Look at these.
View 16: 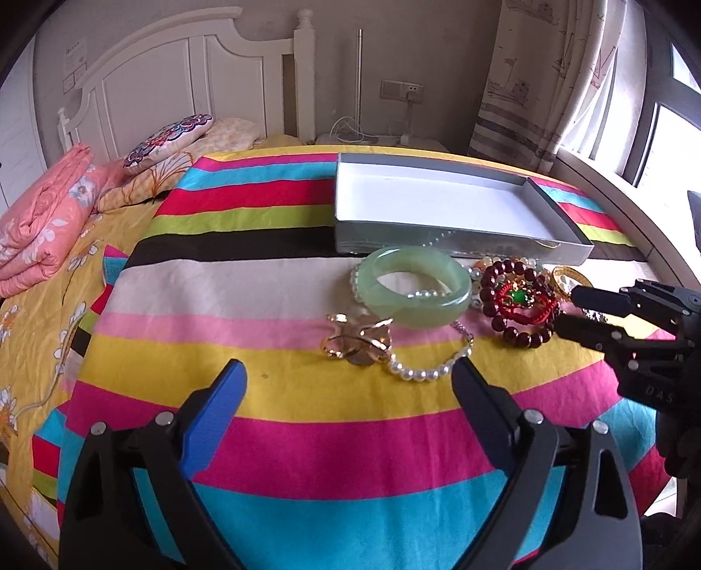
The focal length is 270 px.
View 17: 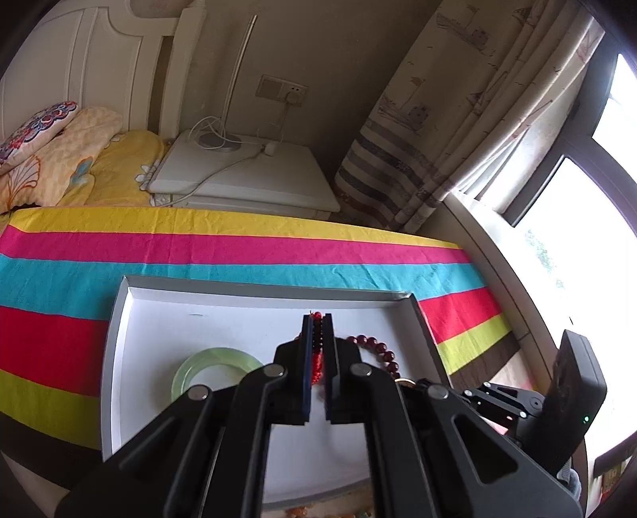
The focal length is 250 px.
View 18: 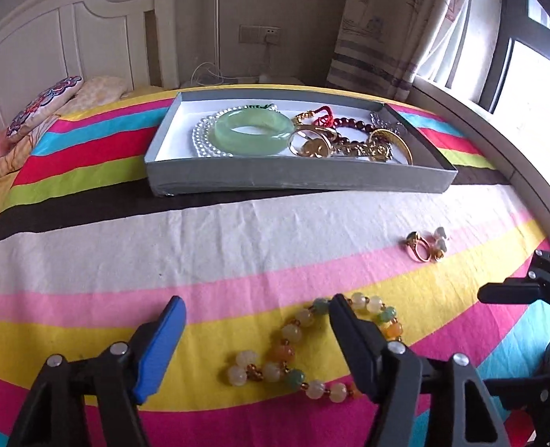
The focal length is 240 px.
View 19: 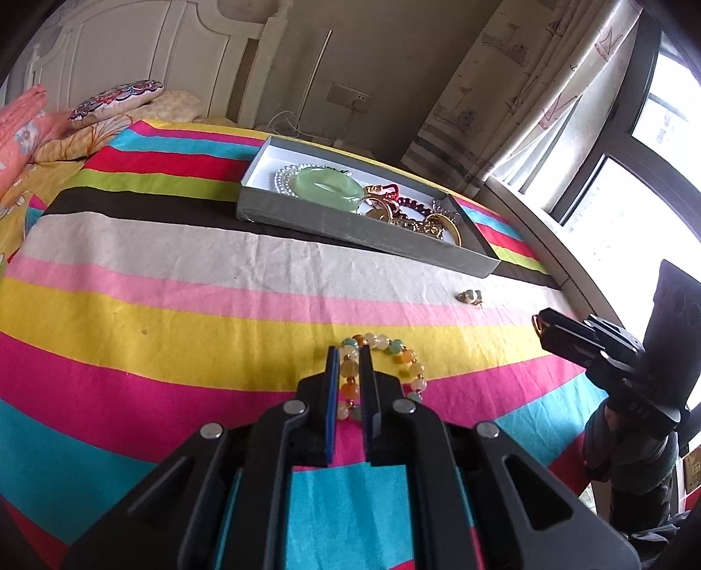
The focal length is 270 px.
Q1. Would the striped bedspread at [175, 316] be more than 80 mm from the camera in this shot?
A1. Yes

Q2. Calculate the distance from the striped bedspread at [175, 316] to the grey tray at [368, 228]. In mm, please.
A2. 168 mm

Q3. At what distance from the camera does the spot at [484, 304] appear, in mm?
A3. 263 mm

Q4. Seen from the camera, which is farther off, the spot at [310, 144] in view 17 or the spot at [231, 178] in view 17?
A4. The spot at [310, 144] in view 17

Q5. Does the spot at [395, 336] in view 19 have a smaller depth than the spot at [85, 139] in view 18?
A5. Yes

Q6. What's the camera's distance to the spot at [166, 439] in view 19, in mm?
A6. 89 mm

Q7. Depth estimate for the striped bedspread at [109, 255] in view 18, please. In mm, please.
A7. 133 mm

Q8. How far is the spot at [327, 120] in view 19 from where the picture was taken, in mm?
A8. 962 mm

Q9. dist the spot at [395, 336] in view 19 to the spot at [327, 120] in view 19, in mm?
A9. 1071 mm

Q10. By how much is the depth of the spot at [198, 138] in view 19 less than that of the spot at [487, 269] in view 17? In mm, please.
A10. 137 mm

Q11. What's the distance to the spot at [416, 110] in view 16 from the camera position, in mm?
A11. 915 mm

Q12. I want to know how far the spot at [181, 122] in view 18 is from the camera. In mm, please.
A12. 250 mm

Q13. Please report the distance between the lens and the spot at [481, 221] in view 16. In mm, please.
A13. 270 mm

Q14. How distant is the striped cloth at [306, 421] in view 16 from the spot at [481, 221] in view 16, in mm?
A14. 263 mm

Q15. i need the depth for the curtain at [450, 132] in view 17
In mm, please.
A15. 530 mm

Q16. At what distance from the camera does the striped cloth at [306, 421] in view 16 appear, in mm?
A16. 131 mm

